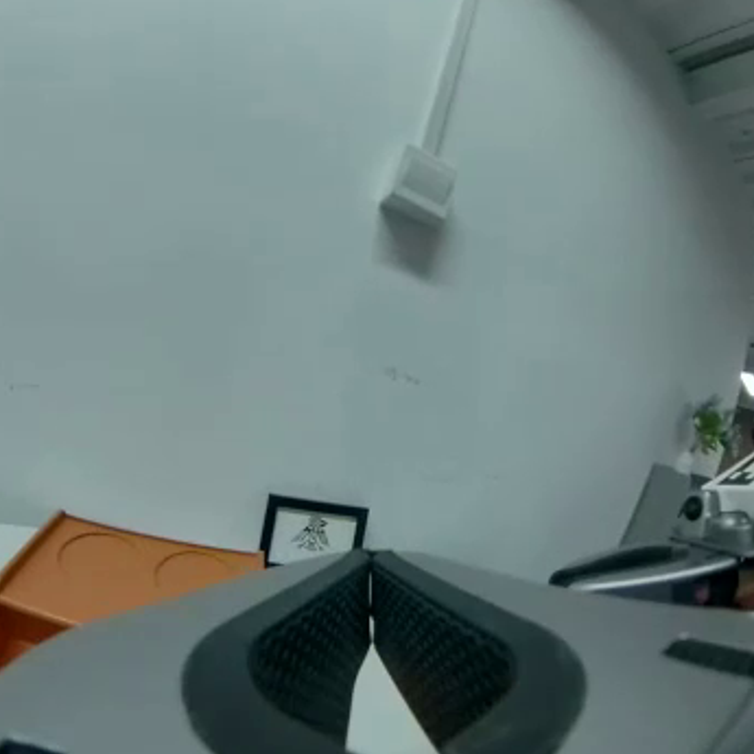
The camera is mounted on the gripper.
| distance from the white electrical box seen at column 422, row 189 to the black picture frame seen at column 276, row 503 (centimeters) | 48 |
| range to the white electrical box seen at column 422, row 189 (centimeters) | 39 |
